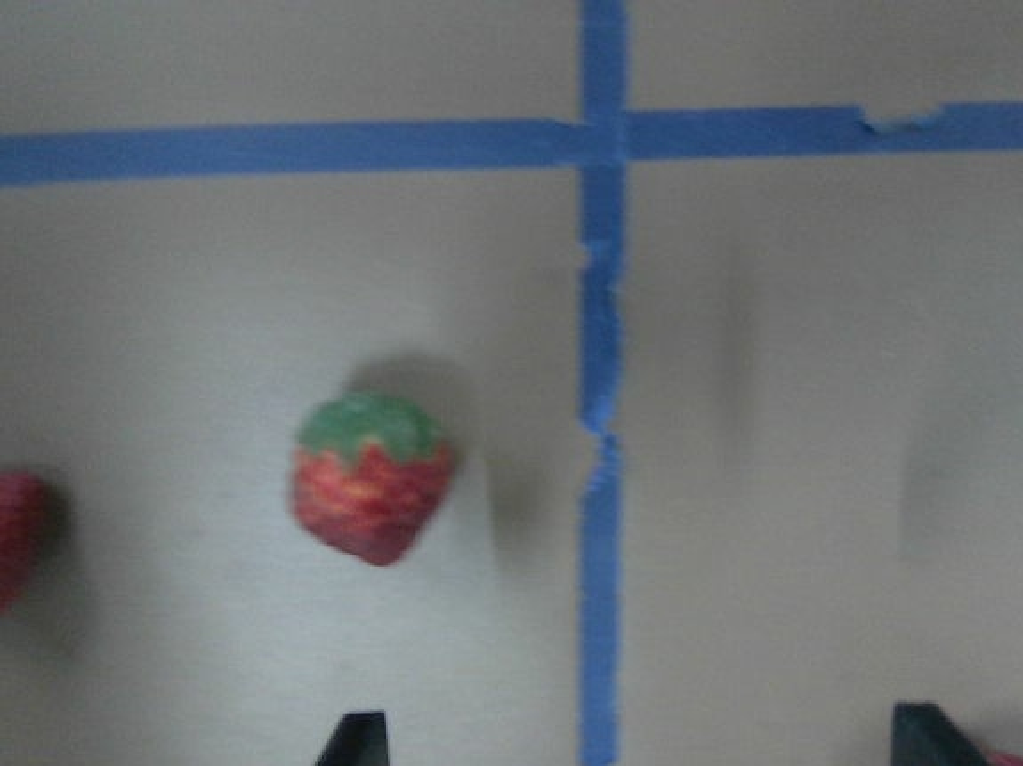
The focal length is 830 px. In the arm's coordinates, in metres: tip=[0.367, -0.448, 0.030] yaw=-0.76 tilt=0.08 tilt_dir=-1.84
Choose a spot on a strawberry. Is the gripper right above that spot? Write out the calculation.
Strawberry: pixel (374, 461)
Spot straight below the gripper: (619, 647)
Error right in the image ≈ -0.047 m
Error up in the image ≈ 0.053 m
Image right, in the arm's axes = (cos(yaw), sin(yaw)) = (cos(-0.76), sin(-0.76)) = (0.725, -0.689)
Image up, in the arm's axes = (-sin(yaw), cos(yaw)) = (0.689, 0.725)
Move = error right * image right + error up * image up = -0.047 * (0.725, -0.689) + 0.053 * (0.689, 0.725) = (0.002, 0.071) m
New position = tip + move = (0.367, -0.448) + (0.002, 0.071) = (0.369, -0.377) m
Length of the move = sqrt(0.002^2 + 0.071^2) = 0.071 m
Lined up (within 0.02 m)? 0.071 >= 0.02, so no
